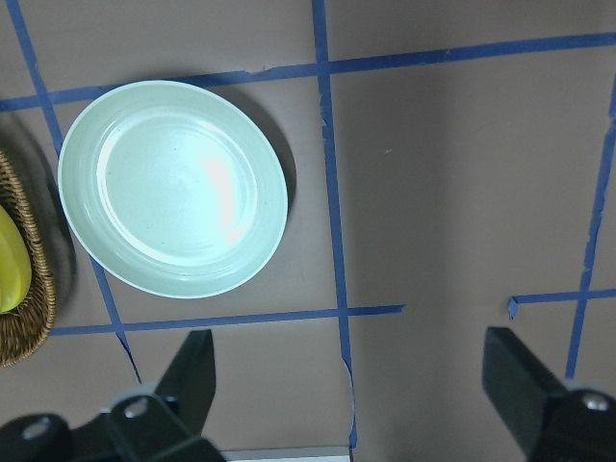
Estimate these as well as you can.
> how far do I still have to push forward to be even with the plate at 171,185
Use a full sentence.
The forward distance from the fingertips along the tool axis to the plate at 171,185 is 0.248 m.
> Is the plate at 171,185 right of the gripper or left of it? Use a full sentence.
Horizontally, the plate at 171,185 is offset from the gripper to the left.
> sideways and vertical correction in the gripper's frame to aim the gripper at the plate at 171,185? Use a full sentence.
It's 0.145 m to the left and 0.027 m up in the gripper's frame.
